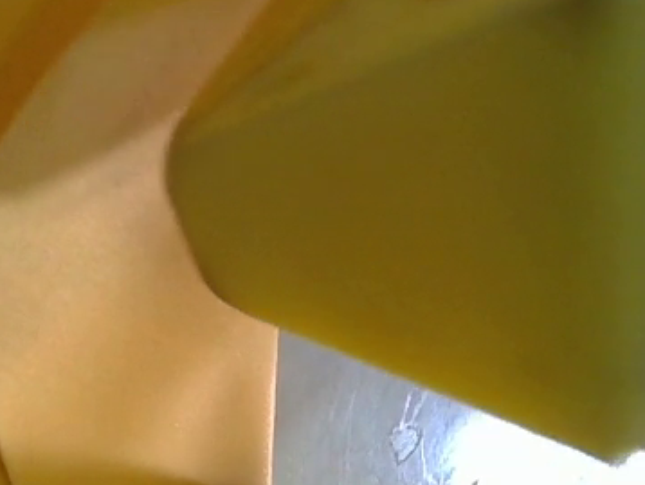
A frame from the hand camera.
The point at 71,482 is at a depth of 7cm.
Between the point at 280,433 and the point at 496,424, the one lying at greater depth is the point at 496,424.
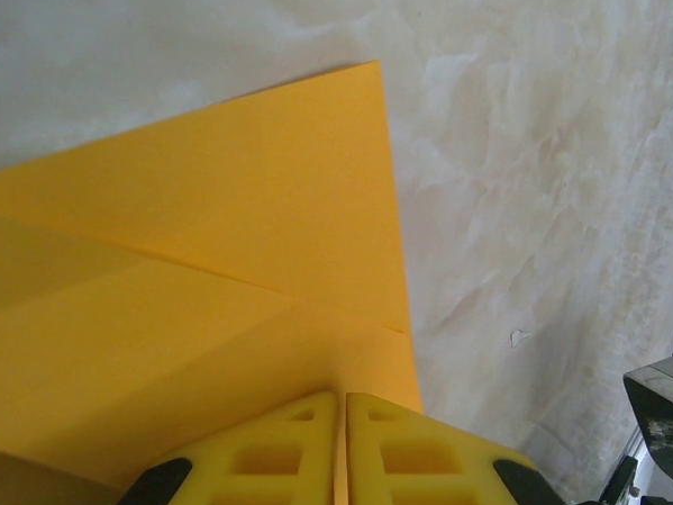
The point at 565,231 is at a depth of 17cm.
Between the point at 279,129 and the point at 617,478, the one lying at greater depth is the point at 617,478.
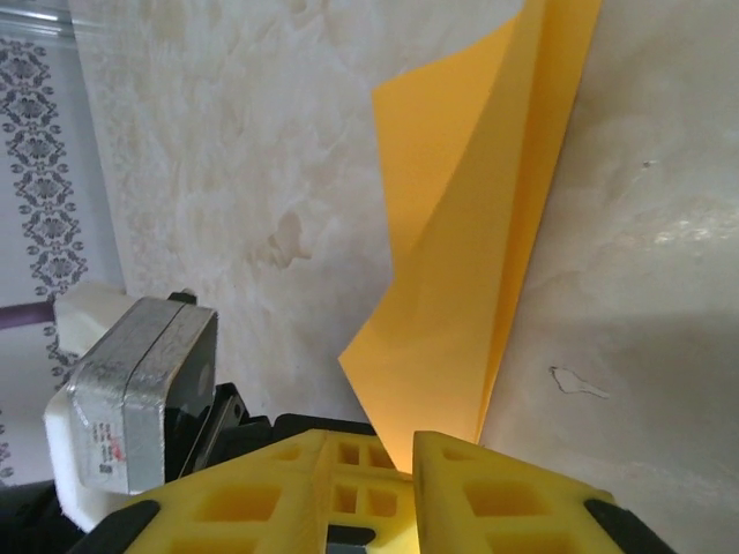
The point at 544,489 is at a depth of 7cm.
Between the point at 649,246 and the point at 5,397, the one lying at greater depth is the point at 5,397.
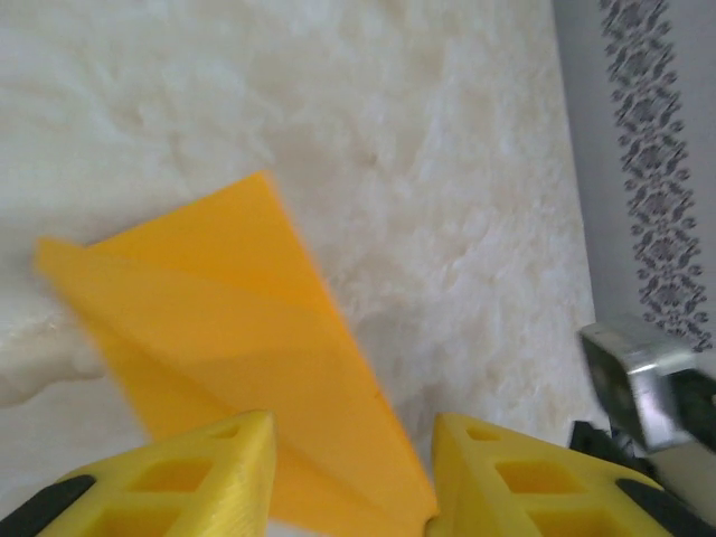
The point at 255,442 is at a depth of 8cm.
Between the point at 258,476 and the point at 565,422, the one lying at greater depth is the point at 565,422.
